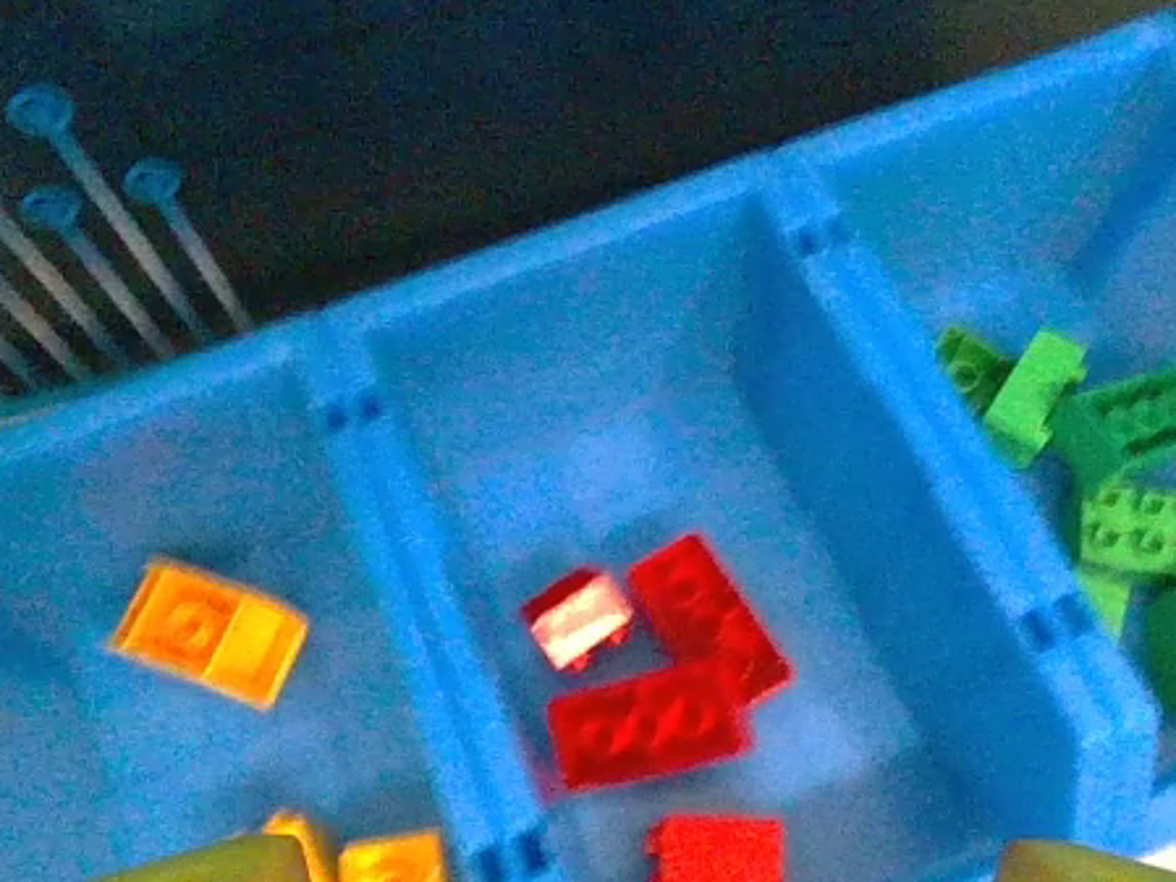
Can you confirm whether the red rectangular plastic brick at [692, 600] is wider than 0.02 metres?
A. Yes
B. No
A. Yes
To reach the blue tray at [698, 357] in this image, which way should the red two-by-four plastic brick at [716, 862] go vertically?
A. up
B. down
A. up
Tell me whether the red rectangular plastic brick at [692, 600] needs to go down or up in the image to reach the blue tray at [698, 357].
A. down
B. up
B. up
